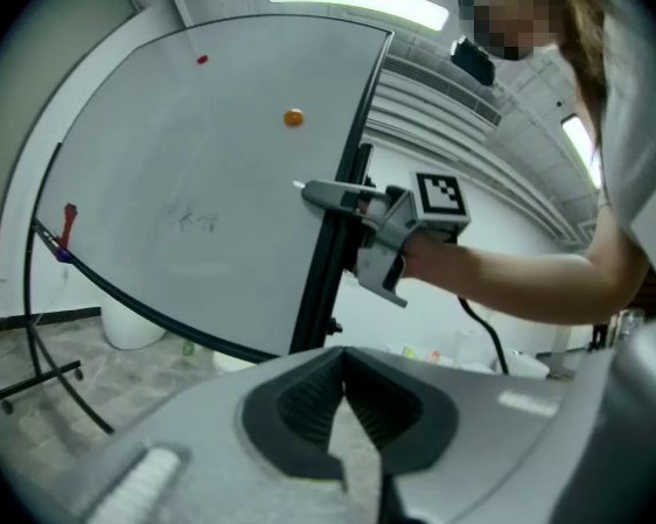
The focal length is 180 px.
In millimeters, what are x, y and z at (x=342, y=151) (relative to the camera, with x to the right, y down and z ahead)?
(19, -150, 214)

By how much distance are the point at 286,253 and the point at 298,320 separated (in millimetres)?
75

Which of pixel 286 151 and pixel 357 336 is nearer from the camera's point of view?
pixel 286 151

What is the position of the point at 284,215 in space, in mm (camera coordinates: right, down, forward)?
(-52, -56, 203)

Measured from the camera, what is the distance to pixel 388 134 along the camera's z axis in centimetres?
157.9

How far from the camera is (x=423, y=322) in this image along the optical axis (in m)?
1.42

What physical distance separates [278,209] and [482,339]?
2295mm

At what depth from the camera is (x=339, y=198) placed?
0.605 ft

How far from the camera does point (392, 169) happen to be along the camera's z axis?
1595 millimetres

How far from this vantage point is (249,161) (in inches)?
8.11

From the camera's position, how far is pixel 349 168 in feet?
0.70

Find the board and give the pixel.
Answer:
(192,188)

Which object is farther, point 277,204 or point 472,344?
point 472,344

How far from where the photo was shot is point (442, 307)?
56.55 inches

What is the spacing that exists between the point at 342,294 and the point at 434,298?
0.86m

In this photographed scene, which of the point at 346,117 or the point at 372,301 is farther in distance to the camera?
the point at 372,301

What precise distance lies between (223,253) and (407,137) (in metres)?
2.05

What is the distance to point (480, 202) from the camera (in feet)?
5.38

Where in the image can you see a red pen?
(69, 219)
